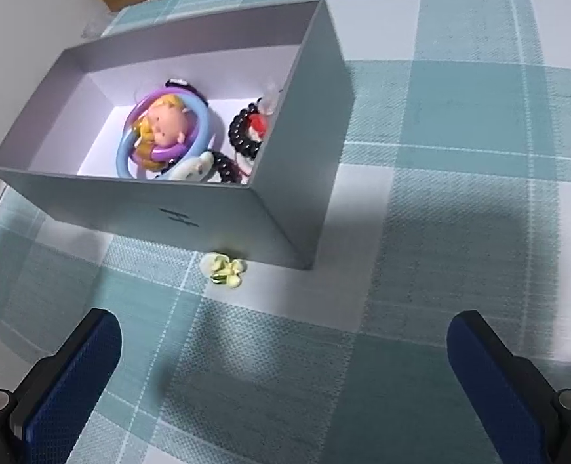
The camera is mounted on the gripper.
the surface at (8, 202) depth value = 264 millimetres
the surface at (377, 453) depth value = 125 millimetres
the surface at (143, 31) depth value = 192 millimetres
the surface at (21, 463) depth value = 56 millimetres
the surface at (15, 279) depth value = 225 millimetres
the surface at (280, 392) depth value = 146 millimetres
the surface at (429, 140) camera distance = 173 millimetres
